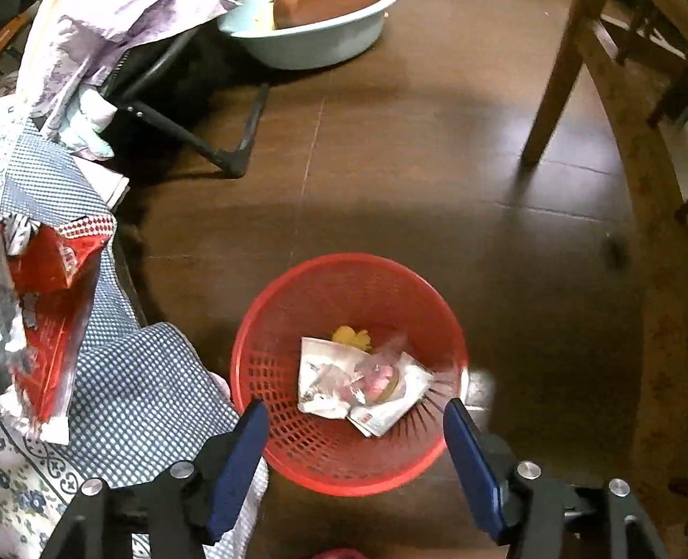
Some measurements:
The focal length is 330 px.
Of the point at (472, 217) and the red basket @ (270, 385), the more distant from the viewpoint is the point at (472, 217).
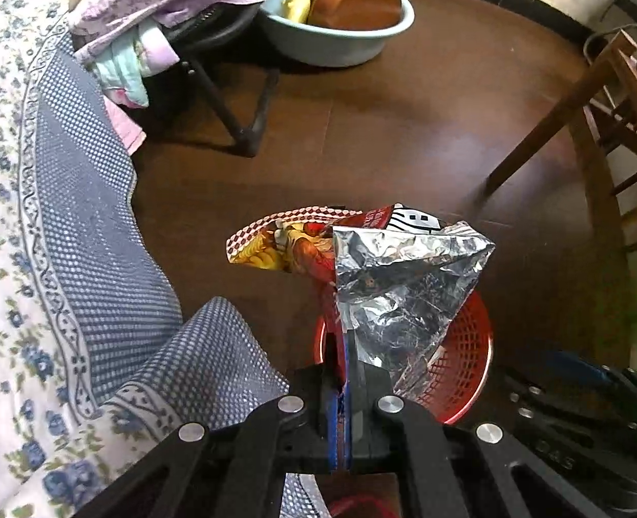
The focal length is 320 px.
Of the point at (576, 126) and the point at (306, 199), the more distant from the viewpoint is the point at (576, 126).
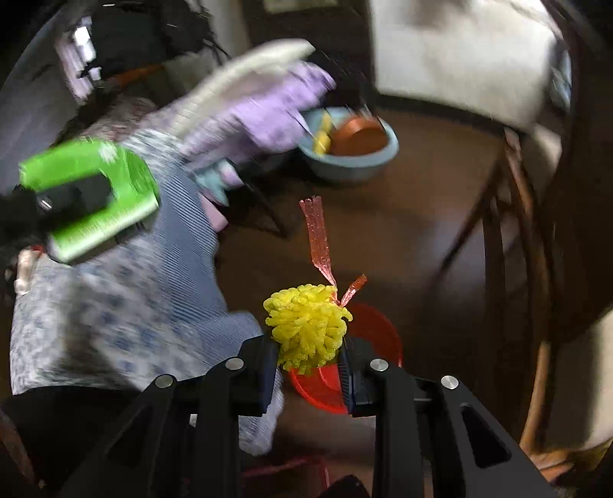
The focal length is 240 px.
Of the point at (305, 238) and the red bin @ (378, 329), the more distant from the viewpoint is the point at (305, 238).
